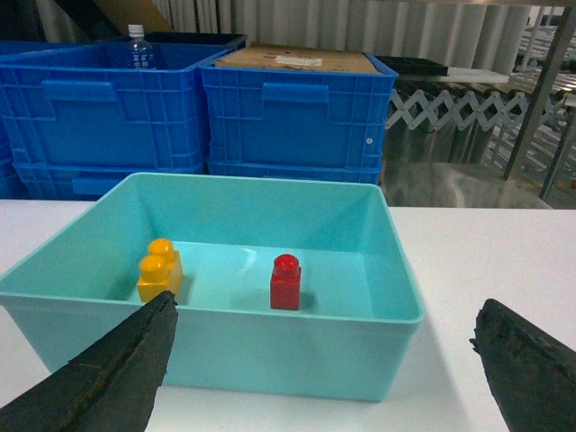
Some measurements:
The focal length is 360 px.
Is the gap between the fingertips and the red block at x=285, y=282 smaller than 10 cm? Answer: nope
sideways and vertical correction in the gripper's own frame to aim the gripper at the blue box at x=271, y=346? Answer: 2.8 cm left; 13.6 cm down
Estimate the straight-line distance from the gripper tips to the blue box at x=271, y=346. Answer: around 17.3 cm
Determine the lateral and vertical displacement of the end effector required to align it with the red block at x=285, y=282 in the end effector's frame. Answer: 2.3 cm left; 16.2 cm down
